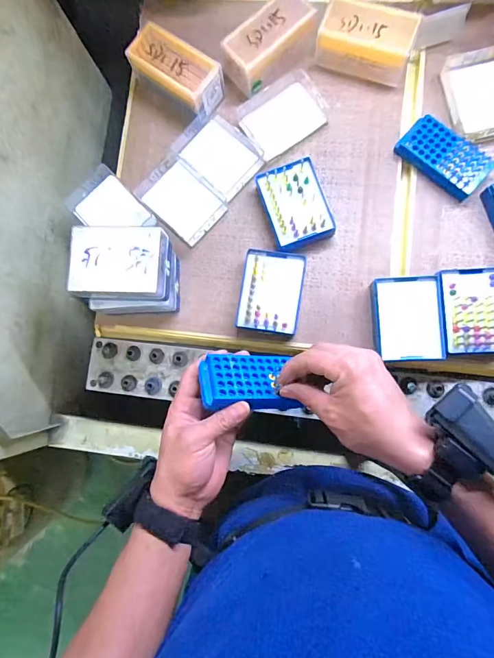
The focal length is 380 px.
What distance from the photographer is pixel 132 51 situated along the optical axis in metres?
0.525

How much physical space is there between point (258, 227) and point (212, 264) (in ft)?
0.267

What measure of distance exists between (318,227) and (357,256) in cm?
6.8

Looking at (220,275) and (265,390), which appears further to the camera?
(220,275)

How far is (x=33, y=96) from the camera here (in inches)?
20.00

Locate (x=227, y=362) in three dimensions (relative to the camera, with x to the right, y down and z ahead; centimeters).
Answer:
(-2.1, 3.5, 40.9)

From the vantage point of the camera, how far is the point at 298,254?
50.5 cm

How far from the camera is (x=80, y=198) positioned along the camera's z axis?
55.0 cm

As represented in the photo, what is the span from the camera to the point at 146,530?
0.357 metres

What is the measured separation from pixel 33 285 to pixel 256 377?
0.357 metres

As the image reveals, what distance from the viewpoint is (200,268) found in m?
0.540

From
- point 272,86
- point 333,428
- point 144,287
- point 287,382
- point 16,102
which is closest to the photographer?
point 333,428

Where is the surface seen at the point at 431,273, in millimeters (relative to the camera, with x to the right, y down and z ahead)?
(241, -72, 501)

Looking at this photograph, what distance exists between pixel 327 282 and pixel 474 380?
23.2cm

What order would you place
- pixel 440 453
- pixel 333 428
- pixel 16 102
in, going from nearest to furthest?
pixel 440 453 < pixel 333 428 < pixel 16 102

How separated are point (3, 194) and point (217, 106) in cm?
30.8

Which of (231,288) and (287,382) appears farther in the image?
(231,288)

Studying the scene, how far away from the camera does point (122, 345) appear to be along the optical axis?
55.3cm

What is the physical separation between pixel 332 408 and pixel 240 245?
0.925ft

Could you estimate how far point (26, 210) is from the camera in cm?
51.2

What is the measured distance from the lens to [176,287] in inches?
20.88

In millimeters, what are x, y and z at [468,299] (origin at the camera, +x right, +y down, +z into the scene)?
(271, -36, 470)

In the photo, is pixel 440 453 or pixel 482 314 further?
pixel 482 314
